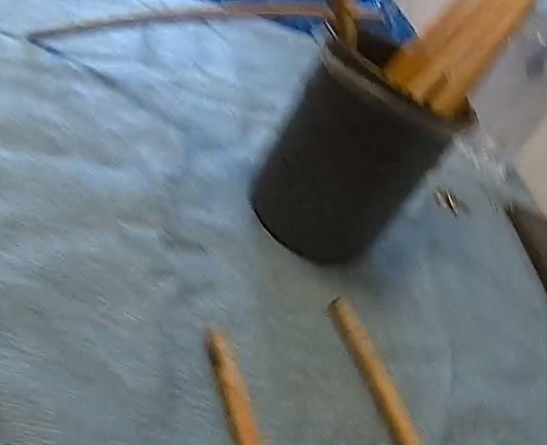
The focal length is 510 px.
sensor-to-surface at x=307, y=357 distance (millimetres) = 208
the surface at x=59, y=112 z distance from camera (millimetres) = 260
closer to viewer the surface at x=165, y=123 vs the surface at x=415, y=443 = surface at x=415, y=443
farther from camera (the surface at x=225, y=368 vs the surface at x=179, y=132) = surface at x=179, y=132
